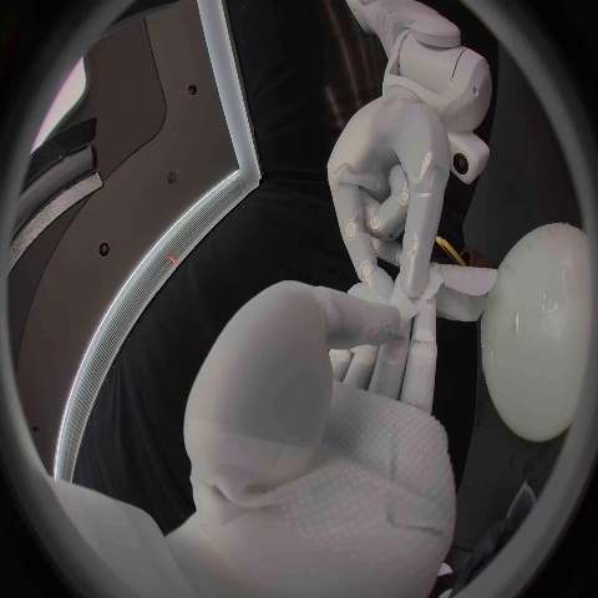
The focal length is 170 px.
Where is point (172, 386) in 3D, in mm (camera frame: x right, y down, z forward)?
(-680, 364, 702)

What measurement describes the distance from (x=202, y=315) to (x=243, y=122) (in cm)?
125.6

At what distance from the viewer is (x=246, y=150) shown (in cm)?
118.8

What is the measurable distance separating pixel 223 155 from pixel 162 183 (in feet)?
1.664

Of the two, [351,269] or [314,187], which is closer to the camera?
[351,269]

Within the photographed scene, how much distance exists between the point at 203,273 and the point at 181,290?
20.0cm

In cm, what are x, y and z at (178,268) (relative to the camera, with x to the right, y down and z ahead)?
(-96.0, -20.7, 112.1)

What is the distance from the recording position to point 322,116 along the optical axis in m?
0.871

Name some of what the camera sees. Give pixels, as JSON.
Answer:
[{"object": "balloon", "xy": [543, 329]}]

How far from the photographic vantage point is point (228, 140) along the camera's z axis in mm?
1044

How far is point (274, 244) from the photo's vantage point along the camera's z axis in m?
0.982

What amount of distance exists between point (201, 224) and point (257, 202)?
48.5 cm

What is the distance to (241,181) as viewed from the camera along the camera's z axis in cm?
129.1

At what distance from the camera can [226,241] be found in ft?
3.673

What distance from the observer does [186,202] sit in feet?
3.383

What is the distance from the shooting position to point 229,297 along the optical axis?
874 mm

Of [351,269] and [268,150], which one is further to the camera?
[268,150]
